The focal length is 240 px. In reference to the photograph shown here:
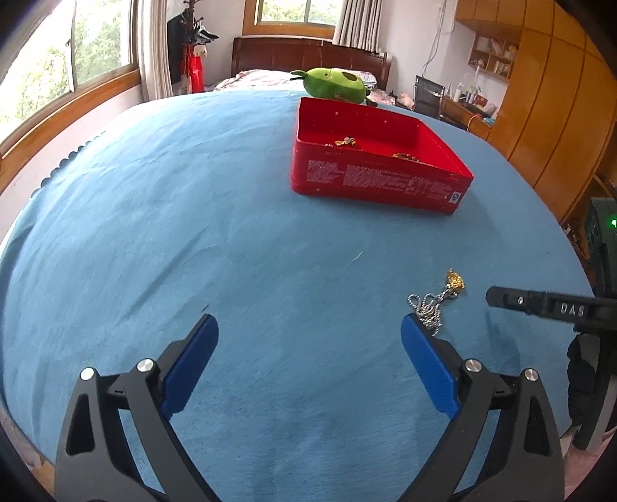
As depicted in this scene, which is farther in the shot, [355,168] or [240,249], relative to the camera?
[355,168]

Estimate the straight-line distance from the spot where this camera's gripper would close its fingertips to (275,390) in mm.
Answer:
71

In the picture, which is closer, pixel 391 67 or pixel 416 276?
pixel 416 276

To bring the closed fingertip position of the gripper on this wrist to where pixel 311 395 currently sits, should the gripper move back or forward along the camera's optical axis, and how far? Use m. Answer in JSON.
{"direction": "forward", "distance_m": 0.020}

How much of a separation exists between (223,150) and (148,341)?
30.3cm

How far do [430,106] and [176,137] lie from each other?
2.42 metres

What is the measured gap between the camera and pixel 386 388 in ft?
0.52

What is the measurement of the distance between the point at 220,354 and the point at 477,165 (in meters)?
0.67

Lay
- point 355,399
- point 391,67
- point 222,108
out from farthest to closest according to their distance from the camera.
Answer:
1. point 391,67
2. point 222,108
3. point 355,399

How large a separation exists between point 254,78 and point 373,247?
2.44m

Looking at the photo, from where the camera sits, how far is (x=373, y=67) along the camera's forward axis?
206.4 centimetres

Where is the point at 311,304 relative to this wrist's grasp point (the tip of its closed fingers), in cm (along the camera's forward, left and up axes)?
(6.7, -0.1, -0.8)

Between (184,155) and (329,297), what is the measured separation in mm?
320

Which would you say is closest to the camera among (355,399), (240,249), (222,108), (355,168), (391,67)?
(355,399)

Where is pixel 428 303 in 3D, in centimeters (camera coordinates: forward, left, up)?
(20.7, -11.6, -4.8)

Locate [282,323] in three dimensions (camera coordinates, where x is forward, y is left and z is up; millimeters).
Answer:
(184, 22, -55)

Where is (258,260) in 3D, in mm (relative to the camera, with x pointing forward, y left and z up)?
(217, 47, -6)

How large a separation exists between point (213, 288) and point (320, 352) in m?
0.10

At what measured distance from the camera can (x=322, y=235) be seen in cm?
24.7

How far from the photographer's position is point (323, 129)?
42.3cm

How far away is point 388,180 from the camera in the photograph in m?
0.27

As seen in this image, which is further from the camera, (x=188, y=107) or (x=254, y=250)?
(x=188, y=107)

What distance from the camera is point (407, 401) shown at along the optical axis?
0.15 metres

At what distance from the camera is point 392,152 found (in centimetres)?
40.8

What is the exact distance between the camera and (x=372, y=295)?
20.9 cm

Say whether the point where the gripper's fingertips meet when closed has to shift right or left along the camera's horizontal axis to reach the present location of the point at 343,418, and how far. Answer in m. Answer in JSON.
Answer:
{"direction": "right", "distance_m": 0.024}

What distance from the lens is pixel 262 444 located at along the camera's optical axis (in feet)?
0.40
